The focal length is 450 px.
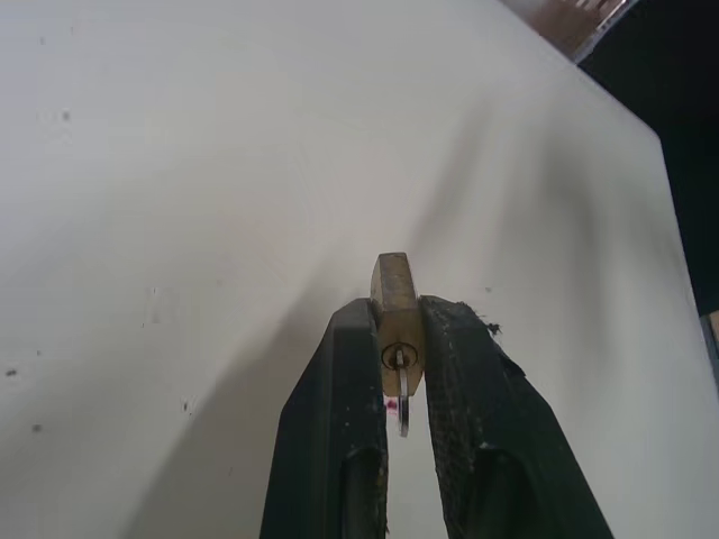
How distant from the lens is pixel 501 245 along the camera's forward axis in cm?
22.4

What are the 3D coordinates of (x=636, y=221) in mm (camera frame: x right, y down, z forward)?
(218, -40, 346)

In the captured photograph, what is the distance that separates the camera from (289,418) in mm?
65

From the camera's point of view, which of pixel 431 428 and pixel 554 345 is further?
pixel 554 345

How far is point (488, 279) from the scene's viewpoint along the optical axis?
20.2 centimetres

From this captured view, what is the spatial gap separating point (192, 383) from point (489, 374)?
0.077 meters

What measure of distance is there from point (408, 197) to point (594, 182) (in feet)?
0.712

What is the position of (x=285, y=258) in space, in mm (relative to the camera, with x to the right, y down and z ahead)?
(-24, -4, 149)

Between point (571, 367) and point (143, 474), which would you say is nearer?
point (143, 474)

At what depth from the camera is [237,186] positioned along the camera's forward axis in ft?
0.510

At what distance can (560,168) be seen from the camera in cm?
32.5

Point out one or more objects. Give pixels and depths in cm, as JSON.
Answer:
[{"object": "padlock", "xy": [396, 294], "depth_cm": 9.8}, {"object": "thin silvery key", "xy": [403, 408], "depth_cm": 9.6}]

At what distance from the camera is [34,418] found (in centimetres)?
9.4

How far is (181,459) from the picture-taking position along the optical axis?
0.336ft

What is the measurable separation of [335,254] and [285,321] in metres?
0.036

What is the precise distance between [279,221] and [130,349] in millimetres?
66

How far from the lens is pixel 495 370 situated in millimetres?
71

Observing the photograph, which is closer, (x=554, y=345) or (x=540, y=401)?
(x=540, y=401)
